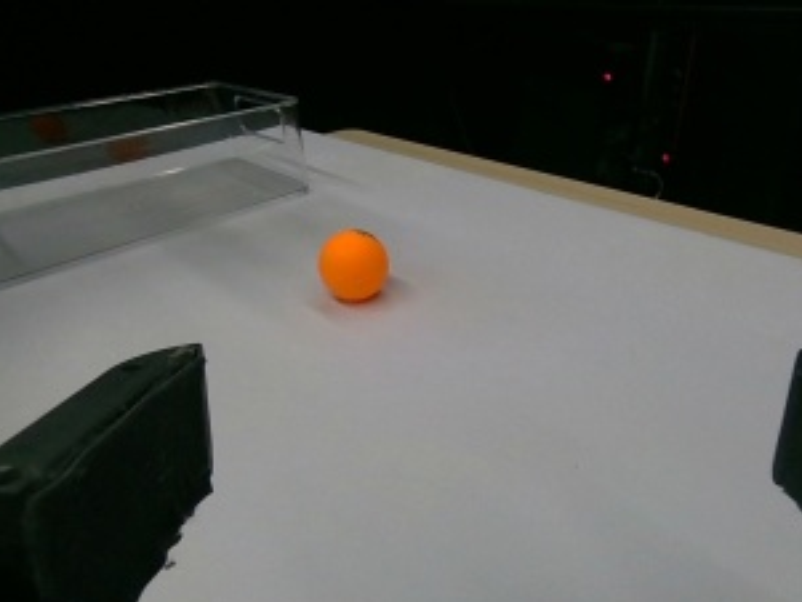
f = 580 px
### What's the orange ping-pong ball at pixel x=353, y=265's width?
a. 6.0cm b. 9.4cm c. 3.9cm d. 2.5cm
c.

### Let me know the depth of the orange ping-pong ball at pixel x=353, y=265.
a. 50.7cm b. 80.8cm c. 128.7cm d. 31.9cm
d.

